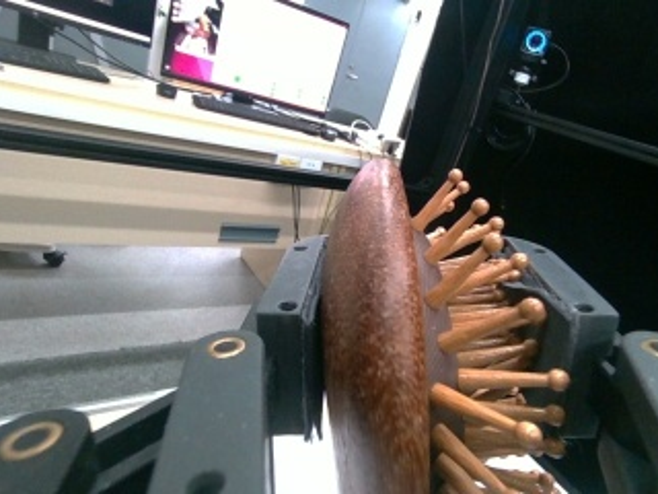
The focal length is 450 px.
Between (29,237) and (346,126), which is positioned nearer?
(29,237)

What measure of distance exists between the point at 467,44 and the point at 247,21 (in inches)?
29.50

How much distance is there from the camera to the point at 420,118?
1.331 metres

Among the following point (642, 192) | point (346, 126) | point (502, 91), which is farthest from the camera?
point (346, 126)

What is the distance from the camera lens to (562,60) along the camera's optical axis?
1236 millimetres

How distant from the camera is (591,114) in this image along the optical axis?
1152mm

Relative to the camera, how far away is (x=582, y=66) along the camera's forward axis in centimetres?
118.3

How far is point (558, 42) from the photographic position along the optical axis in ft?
4.116

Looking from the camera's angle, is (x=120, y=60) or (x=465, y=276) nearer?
(x=465, y=276)

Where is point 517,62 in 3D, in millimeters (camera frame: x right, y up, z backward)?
(572, 560, -1302)

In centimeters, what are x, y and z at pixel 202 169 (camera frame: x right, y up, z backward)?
(-28.5, 17.5, -103.9)

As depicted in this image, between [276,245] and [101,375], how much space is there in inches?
26.19

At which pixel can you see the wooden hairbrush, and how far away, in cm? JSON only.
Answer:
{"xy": [379, 340], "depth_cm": 7.2}

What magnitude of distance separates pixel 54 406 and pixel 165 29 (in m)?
1.141

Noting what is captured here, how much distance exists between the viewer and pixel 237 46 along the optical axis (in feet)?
5.094

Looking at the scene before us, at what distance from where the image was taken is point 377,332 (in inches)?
2.84

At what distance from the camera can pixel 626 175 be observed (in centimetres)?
109.6

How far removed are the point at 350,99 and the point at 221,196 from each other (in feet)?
11.209
